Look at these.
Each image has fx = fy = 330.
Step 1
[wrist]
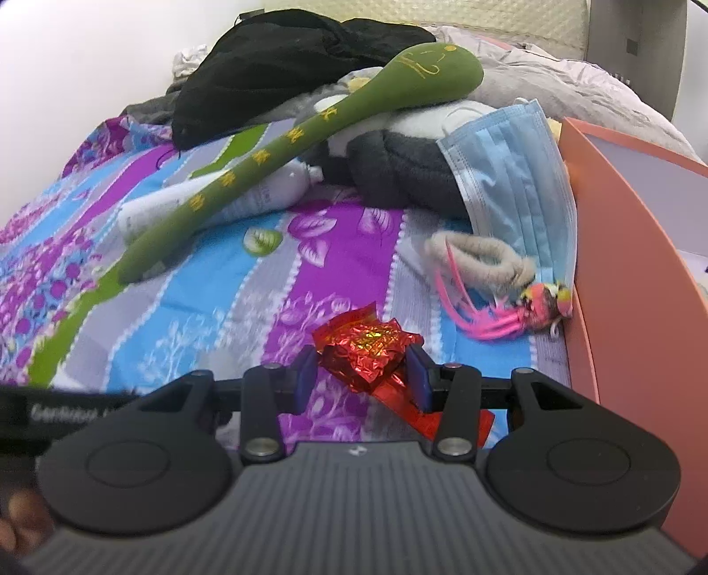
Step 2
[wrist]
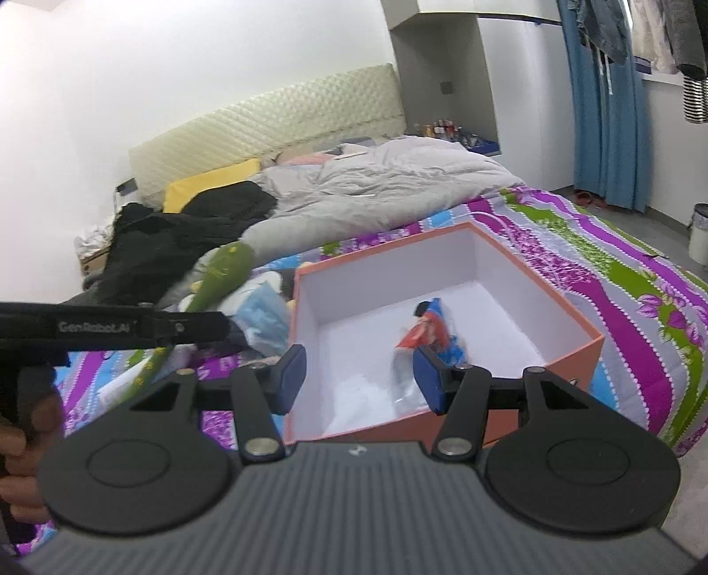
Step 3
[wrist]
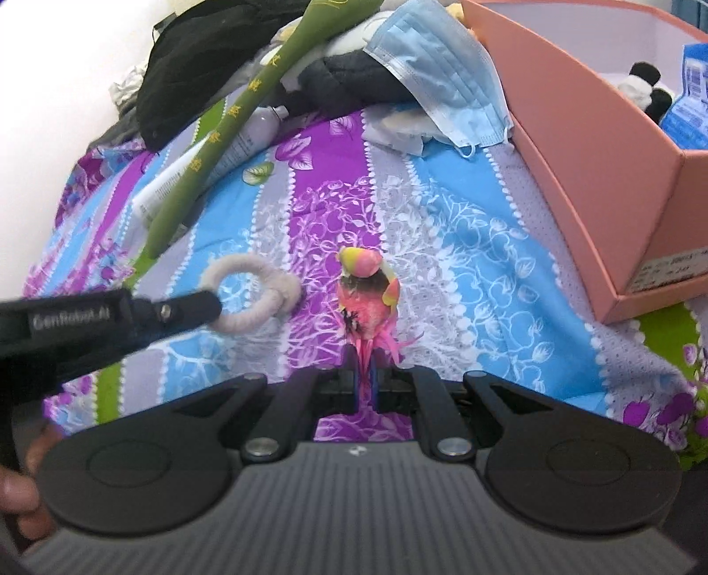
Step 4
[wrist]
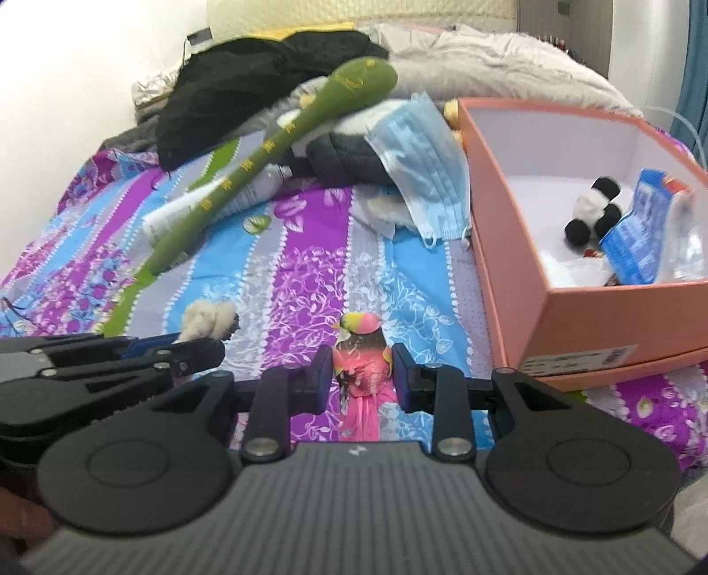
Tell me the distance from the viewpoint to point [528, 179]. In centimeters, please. 42.5 cm
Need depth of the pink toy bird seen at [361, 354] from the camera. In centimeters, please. 13.4 cm
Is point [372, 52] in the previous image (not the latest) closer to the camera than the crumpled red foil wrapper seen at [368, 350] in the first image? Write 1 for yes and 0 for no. 0
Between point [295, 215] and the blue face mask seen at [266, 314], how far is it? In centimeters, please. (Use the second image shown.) 40.3 cm
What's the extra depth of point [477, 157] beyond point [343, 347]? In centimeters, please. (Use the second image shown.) 64.1 cm
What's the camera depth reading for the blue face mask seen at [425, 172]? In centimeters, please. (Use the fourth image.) 36.9 cm
